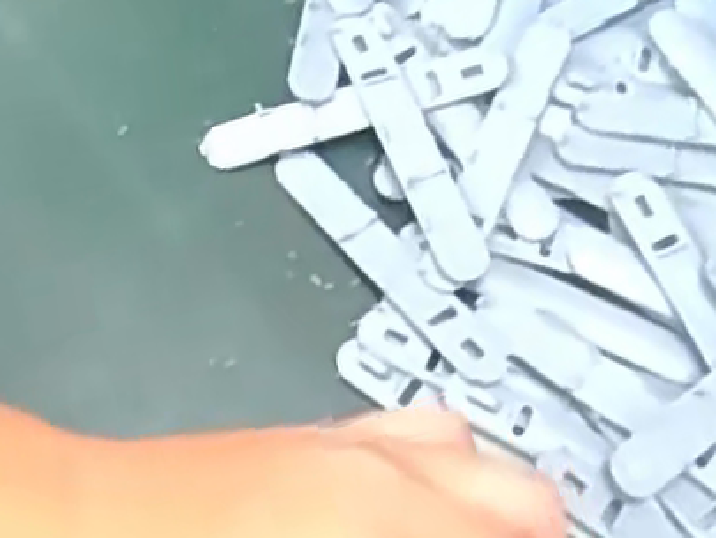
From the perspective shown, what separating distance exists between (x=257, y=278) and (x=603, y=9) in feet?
0.472

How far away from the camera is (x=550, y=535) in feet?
0.987

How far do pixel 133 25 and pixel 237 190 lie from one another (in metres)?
0.071

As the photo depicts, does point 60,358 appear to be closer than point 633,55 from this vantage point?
Yes

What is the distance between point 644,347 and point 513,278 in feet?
0.137

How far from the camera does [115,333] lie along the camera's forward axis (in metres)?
0.357

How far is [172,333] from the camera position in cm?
35.7

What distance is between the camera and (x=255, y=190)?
37.7cm

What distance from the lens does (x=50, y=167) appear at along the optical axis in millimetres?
378

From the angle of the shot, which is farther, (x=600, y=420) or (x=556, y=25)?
(x=556, y=25)

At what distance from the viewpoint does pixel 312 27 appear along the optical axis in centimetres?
39.0

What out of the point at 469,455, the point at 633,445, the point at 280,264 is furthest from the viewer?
the point at 280,264

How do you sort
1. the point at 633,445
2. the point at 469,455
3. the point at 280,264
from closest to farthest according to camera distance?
the point at 469,455 < the point at 633,445 < the point at 280,264

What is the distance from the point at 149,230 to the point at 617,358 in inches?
5.59

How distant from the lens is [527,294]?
1.179ft

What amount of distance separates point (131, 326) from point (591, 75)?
6.32 inches

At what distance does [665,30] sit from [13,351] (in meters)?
0.225

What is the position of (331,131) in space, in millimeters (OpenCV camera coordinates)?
(-8, -42, 381)

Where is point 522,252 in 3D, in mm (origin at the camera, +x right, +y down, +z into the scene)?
(48, -5, 366)

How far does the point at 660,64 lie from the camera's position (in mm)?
391

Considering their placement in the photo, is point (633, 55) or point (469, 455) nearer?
point (469, 455)

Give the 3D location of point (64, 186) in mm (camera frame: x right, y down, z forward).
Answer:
(-90, -25, 376)

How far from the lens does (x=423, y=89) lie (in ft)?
1.251
